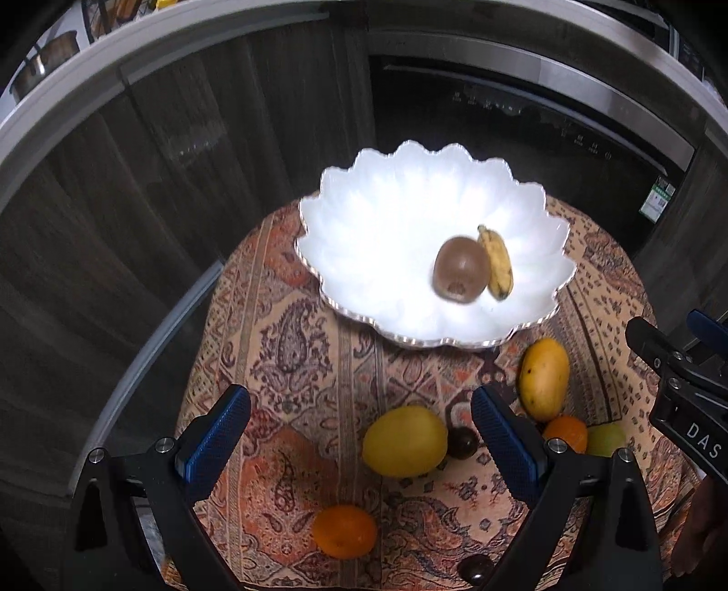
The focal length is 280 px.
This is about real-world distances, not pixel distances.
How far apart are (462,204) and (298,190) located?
31.1cm

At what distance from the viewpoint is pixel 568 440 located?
163mm

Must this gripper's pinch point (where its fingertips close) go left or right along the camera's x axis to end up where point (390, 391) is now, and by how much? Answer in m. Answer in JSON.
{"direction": "right", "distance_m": 0.026}

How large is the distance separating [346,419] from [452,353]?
114 mm

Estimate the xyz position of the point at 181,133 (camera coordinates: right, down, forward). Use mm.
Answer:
(-224, -219, 245)

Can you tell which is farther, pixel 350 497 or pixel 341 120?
pixel 341 120

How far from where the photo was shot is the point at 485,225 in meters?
0.312

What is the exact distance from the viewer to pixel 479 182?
31.0 cm

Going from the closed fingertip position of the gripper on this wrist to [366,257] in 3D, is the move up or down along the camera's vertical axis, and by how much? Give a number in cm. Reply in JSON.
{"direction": "up", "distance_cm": 8.9}

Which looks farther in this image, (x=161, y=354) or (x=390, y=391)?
(x=161, y=354)

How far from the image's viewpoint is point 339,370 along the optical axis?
251 millimetres

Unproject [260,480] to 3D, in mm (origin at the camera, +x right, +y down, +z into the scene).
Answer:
(-87, 148, 197)

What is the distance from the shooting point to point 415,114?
43.0cm

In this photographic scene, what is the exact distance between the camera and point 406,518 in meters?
0.177

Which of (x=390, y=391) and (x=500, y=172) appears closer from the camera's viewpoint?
(x=390, y=391)

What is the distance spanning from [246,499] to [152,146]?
15.42 inches

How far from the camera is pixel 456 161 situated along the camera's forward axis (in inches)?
12.48

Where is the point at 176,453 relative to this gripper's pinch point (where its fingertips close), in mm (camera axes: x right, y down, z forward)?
(-54, 8, -69)

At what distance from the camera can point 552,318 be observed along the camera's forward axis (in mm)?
255

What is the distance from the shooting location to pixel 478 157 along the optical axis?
1.418 feet

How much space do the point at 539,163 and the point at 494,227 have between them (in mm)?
216

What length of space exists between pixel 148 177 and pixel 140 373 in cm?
29.8

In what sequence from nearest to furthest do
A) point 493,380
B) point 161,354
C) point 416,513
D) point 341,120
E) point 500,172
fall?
point 416,513, point 493,380, point 500,172, point 161,354, point 341,120

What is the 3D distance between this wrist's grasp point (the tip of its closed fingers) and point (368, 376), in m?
0.118

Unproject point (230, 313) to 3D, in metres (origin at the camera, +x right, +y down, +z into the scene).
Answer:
(-0.148, 0.005, 0.294)

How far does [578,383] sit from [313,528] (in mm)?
275

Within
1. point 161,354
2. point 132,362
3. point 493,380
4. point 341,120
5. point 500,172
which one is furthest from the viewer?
point 341,120
